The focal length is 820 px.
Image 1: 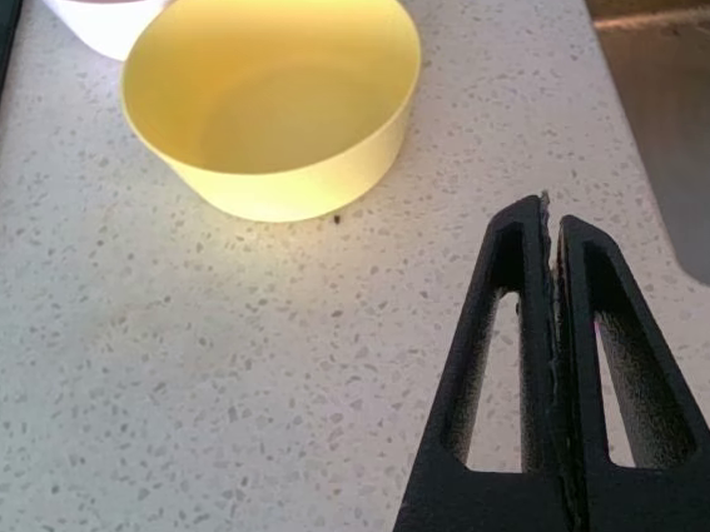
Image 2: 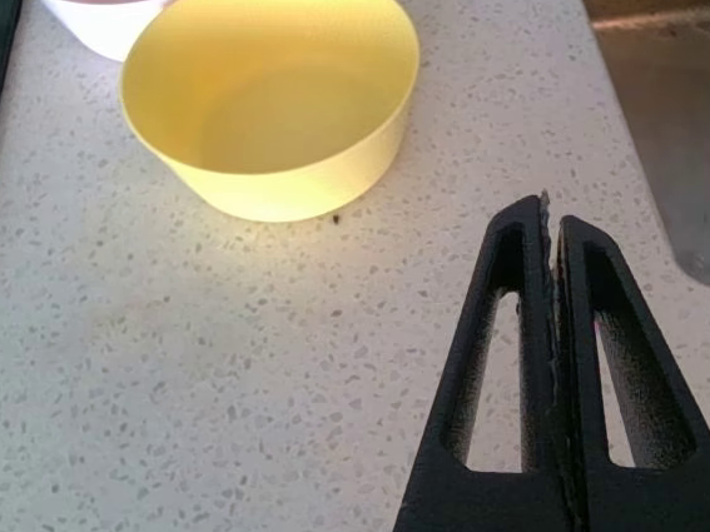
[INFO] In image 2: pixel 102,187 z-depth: 14.6 inches
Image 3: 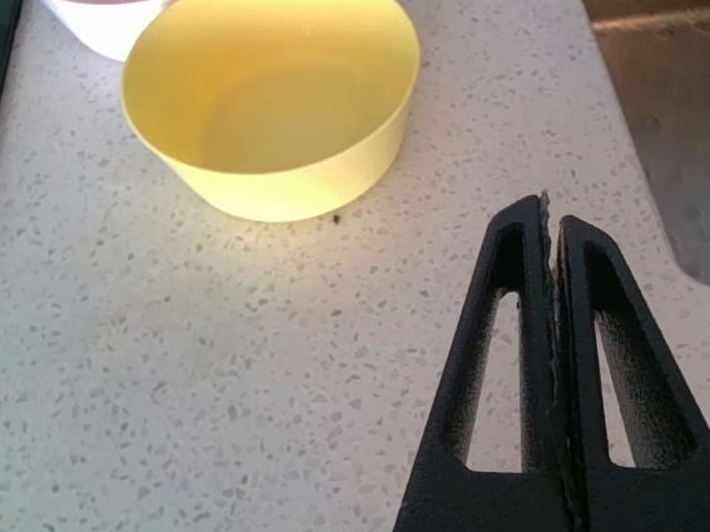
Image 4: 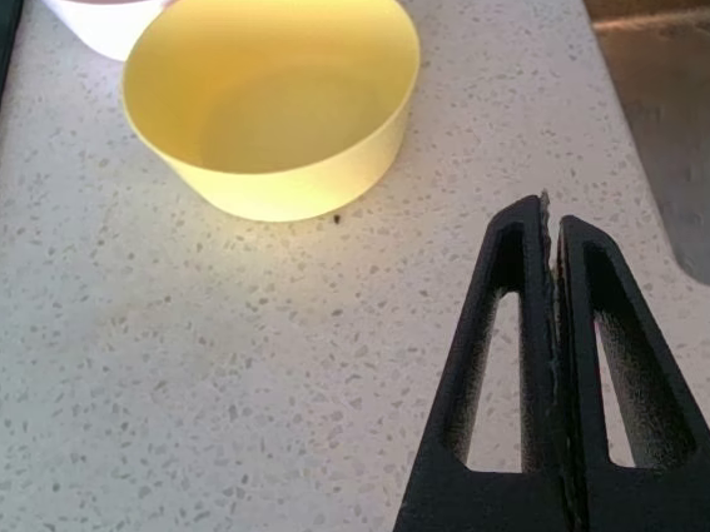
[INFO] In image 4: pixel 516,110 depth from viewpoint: 13.7 inches
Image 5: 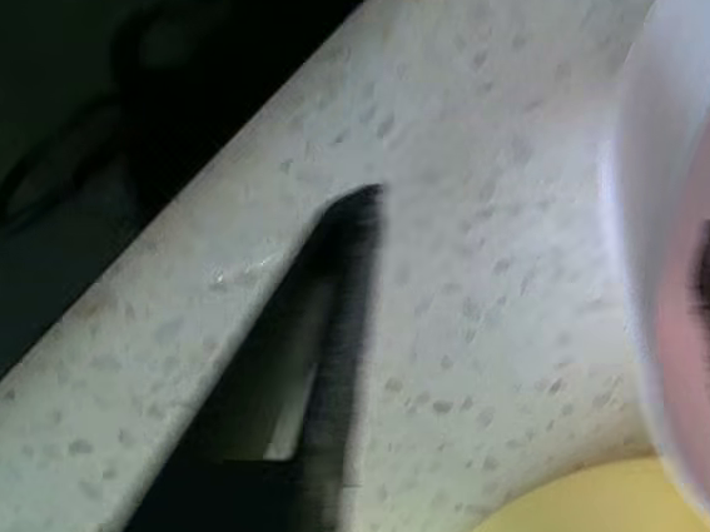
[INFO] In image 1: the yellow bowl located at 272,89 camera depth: 14.7 inches
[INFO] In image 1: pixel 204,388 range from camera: 12.2 inches
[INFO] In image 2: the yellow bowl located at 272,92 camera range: 14.8 inches
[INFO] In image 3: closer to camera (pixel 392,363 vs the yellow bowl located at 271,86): pixel 392,363
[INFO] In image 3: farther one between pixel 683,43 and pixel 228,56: pixel 683,43
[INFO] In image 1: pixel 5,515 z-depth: 11.7 inches
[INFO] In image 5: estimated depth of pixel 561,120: 5.2 inches
